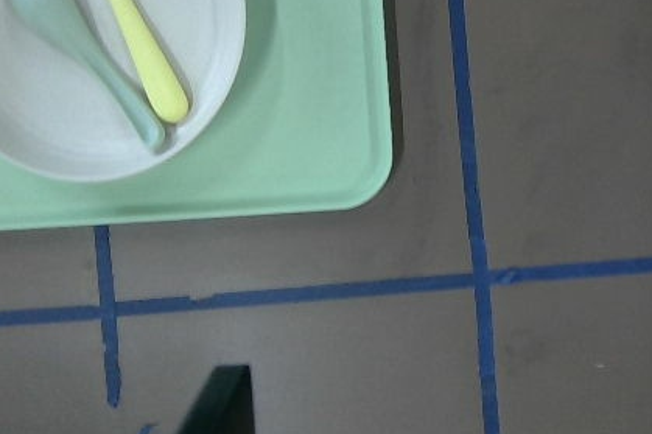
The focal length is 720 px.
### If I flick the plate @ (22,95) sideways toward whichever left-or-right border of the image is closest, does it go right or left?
left

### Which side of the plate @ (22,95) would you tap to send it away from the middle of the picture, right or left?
right

